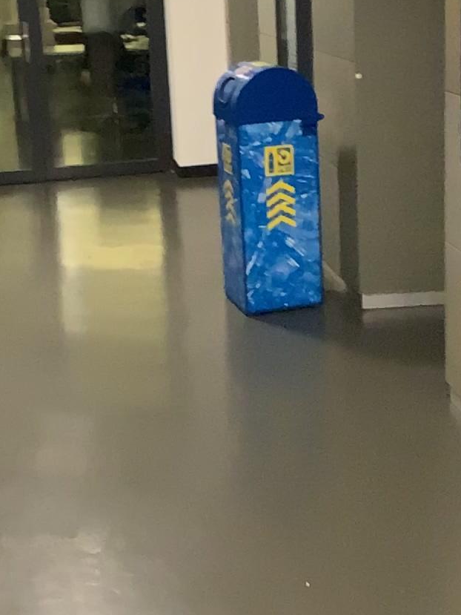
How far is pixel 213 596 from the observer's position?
2.97 meters

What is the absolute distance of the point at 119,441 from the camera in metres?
3.92

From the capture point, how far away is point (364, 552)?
10.3 feet

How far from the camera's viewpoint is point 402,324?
4983mm

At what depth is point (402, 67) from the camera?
493 cm

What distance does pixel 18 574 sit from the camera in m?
3.11
